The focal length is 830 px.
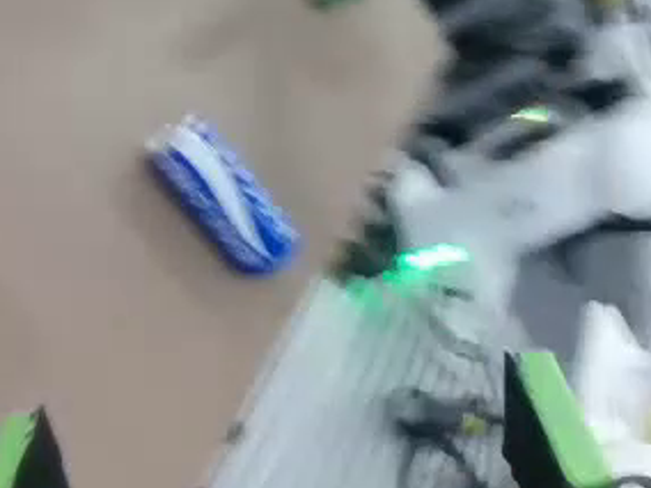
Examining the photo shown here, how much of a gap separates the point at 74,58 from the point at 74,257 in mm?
181

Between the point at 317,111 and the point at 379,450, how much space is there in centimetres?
43.2

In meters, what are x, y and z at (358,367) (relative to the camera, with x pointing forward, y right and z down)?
(1.065, 0.044, 0.160)

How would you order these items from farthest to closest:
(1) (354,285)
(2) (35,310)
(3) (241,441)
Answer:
(1) (354,285), (3) (241,441), (2) (35,310)

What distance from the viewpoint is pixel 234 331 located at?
712mm

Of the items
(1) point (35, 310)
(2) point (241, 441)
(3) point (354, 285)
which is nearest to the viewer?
(1) point (35, 310)

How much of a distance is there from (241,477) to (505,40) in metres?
2.51

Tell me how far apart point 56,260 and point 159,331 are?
4.25 inches

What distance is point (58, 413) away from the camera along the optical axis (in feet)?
1.72

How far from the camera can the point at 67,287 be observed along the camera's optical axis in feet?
1.87

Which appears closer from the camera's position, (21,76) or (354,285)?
(21,76)

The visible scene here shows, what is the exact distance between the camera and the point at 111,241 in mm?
625

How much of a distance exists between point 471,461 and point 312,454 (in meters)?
0.32

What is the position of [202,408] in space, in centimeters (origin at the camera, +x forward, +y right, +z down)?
(63.9, -9.4, 13.0)

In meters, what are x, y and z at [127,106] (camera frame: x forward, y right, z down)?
(0.697, -0.171, -0.118)

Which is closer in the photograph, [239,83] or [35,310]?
[35,310]

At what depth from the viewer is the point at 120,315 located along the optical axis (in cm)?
60.9

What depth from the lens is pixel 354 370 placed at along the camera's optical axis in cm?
106.0

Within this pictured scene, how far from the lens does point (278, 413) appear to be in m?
0.93

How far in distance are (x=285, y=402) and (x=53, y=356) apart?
43.5cm

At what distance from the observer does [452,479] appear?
3.670ft

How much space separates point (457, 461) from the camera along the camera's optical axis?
3.720ft

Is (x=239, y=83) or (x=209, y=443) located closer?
(x=209, y=443)
